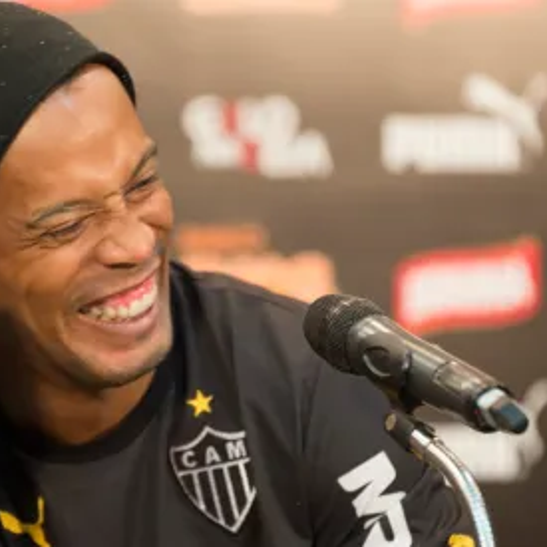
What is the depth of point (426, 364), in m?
2.391
